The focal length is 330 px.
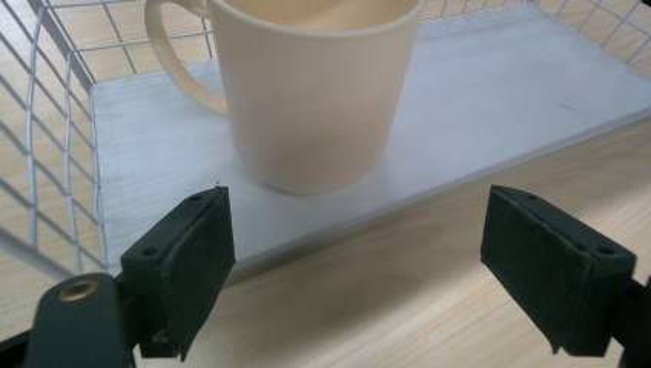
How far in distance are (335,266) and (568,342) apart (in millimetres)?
113

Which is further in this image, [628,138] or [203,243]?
[628,138]

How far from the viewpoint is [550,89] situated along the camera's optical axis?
0.245m

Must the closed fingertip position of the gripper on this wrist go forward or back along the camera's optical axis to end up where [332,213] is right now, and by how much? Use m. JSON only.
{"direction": "forward", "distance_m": 0.056}

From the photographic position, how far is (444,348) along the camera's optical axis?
0.152 m

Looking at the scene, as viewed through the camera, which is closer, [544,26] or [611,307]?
[611,307]

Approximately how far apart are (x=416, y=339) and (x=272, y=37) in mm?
141

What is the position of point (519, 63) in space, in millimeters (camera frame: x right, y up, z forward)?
(154, 96, 262)

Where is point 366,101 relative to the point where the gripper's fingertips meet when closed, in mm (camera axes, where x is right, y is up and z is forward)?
(6, 40, 17)

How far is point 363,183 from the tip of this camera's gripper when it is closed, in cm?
7.0

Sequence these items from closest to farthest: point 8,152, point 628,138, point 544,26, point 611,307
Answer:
point 611,307, point 8,152, point 628,138, point 544,26

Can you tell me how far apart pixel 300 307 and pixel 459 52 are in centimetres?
22.8

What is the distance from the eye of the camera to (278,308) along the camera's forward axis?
0.156m

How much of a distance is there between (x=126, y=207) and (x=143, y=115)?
0.065 metres

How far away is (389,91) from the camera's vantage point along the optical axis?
0.137 m

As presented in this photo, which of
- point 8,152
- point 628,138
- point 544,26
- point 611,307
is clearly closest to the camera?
point 611,307

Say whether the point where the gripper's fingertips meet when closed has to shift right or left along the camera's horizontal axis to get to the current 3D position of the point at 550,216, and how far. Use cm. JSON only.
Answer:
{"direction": "right", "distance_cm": 4.2}

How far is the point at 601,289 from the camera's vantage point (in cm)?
6.3

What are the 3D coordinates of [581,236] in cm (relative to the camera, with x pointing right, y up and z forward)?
(5.2, -1.1, 6.8)

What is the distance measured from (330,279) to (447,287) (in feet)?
0.195

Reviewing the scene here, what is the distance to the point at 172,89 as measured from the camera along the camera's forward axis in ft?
0.703

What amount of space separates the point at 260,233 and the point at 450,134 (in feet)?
0.438

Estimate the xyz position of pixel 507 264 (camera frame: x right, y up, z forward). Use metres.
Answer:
(0.047, -0.021, 0.086)

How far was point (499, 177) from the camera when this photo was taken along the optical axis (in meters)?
0.214

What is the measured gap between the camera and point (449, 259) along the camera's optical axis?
17.8 centimetres

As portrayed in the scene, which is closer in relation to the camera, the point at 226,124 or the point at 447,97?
the point at 226,124

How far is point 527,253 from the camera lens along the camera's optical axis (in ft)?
0.258
